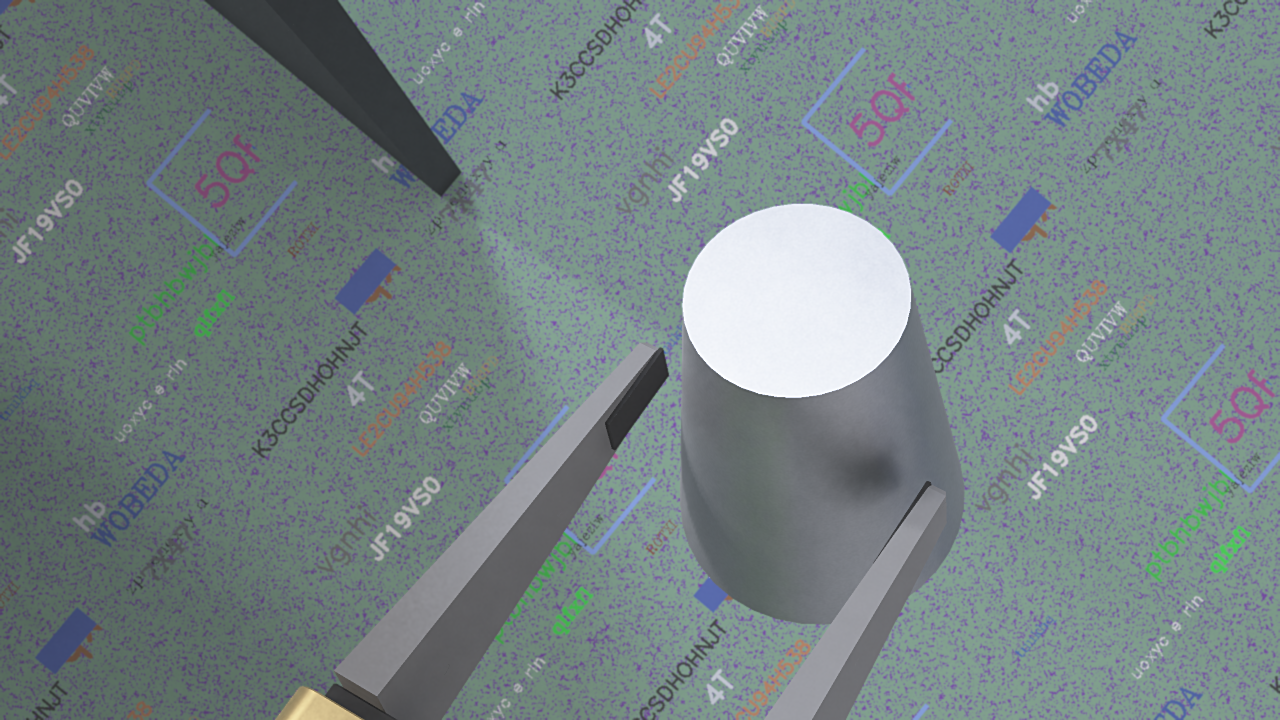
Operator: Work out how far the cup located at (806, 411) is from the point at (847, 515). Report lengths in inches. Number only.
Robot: 1.8
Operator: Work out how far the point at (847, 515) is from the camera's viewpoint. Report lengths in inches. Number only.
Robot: 22.8
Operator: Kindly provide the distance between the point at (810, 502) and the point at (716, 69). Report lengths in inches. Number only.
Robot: 37.2
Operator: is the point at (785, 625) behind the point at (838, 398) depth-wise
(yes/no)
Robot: Yes.
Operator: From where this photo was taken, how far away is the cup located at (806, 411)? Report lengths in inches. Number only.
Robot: 21.4
